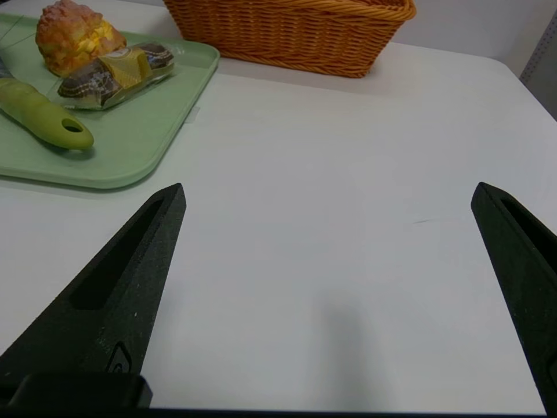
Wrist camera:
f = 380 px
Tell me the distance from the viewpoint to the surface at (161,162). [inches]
11.6 inches.
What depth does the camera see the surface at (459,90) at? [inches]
18.0 inches.
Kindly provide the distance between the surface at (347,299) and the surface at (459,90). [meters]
0.364 meters.
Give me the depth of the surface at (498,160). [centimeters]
34.6 centimeters.
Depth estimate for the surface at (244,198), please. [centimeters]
27.4 centimeters.
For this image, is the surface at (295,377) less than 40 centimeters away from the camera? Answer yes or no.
Yes.
